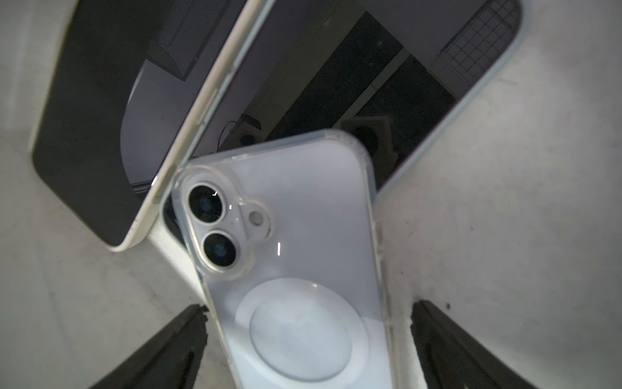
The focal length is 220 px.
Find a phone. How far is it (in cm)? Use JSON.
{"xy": [141, 52], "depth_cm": 9.2}
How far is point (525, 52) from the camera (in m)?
0.071
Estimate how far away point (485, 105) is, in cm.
7.6
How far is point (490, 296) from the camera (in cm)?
8.9
